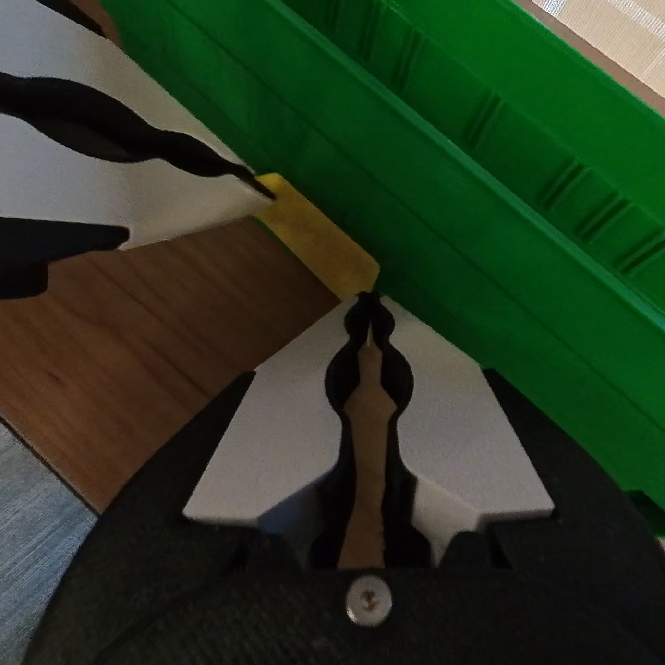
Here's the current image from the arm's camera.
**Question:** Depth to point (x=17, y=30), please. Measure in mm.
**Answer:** 103 mm, roughly.

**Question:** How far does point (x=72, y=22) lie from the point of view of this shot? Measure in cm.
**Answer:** Point (x=72, y=22) sits about 11.2 cm away.

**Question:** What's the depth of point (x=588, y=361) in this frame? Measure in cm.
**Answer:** About 9.8 cm.

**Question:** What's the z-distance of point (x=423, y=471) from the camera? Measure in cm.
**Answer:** Approximately 7.0 cm.

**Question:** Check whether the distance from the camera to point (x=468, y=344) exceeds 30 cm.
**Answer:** no

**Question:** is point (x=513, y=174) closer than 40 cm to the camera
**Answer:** yes

